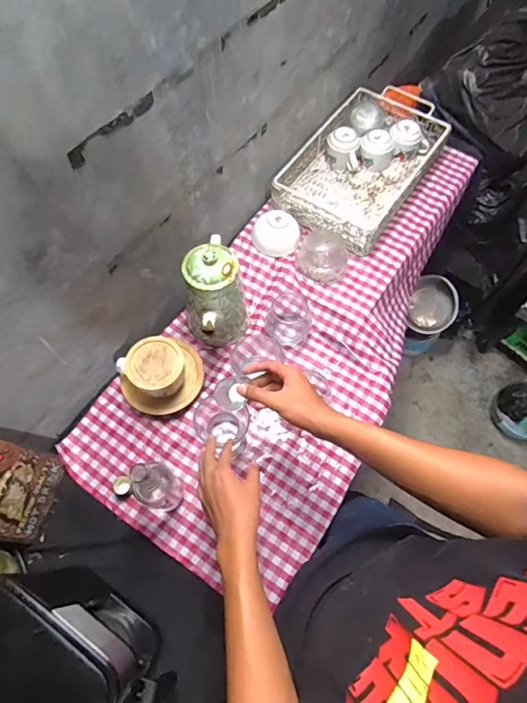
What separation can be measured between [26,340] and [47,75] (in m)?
0.338

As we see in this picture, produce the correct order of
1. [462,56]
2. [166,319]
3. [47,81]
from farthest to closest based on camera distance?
[462,56]
[166,319]
[47,81]

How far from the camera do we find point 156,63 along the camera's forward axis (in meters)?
0.527

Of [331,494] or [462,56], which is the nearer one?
[331,494]

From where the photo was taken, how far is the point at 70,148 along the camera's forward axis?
489 millimetres

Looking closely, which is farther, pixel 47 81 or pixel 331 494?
pixel 331 494

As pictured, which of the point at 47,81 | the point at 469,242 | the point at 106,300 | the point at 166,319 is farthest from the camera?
the point at 469,242

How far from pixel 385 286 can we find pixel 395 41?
0.796 metres

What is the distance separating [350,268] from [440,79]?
0.551 meters

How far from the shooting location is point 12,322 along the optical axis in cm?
55.4

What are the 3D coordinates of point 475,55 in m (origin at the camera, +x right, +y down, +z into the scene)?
(0.500, -0.699, 0.978)

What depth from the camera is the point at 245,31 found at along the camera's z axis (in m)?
0.633

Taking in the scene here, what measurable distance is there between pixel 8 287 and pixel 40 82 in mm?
235

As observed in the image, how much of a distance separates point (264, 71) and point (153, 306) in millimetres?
474

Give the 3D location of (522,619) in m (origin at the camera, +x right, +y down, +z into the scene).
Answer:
(0.145, 0.150, 0.232)

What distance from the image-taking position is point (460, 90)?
100.3cm

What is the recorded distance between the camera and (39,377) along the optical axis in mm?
667

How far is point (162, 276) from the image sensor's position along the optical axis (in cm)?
80.6

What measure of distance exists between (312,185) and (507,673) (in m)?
0.999

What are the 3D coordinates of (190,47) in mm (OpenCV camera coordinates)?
(-98, -409, 559)

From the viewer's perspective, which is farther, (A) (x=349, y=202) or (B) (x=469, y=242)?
(B) (x=469, y=242)

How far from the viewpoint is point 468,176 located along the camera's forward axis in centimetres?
105.0

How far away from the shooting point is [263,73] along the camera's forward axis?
0.732m
